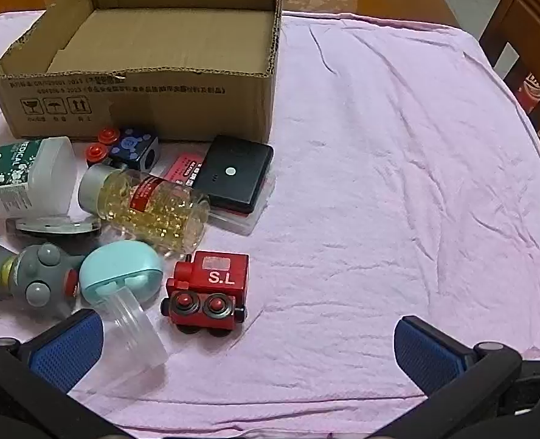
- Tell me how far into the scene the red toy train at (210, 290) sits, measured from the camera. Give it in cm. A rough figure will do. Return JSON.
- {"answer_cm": 28}
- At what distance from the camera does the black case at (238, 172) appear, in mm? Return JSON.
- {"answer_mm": 351}
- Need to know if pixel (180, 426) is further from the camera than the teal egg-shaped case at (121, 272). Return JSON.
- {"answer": false}
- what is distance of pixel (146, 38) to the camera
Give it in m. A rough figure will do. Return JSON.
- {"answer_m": 0.48}
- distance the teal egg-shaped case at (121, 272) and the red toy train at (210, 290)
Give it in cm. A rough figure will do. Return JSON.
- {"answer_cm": 6}
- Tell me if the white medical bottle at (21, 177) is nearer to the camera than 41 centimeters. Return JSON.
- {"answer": true}
